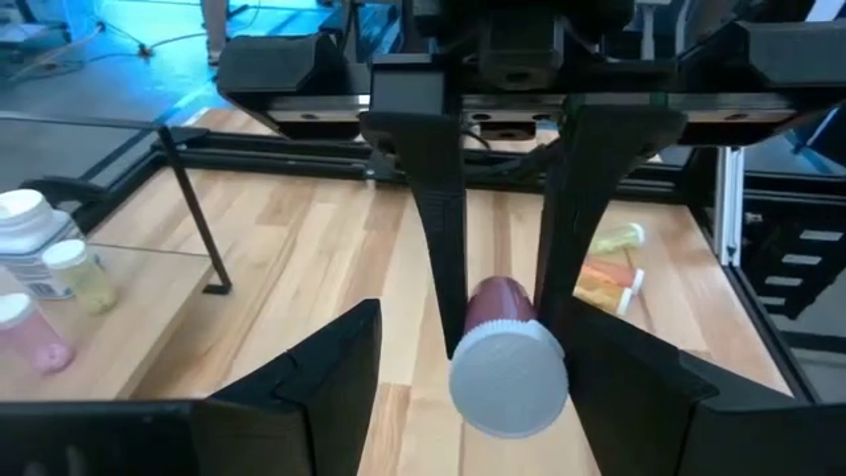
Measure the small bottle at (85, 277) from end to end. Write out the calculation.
Real size ≈ 6.6 cm
Endpoints: (56, 243), (111, 307)
Apparent size = sqrt((111 - 56)^2 + (307 - 243)^2) = 84 px
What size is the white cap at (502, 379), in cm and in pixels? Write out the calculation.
Real size ≈ 2.6 cm
Endpoints: (450, 379), (567, 379)
Apparent size = 567 - 450 = 117 px
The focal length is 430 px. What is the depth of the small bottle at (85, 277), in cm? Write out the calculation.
Depth = focal length * real size / apparent size = 430 * 6.6 / 84 = 33.8 cm
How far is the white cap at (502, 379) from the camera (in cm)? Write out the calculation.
Depth = focal length * real size / apparent size = 430 * 2.6 / 117 = 9.6 cm
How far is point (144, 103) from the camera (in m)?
2.524
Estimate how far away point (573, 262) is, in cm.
12.9
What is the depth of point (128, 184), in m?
0.552
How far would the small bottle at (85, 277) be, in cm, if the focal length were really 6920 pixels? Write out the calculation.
Depth = focal length * real size / apparent size = 6920 * 6.6 / 84 = 543.7 cm
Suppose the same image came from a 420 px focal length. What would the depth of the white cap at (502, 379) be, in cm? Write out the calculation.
Depth = focal length * real size / apparent size = 420 * 2.6 / 117 = 9.3 cm
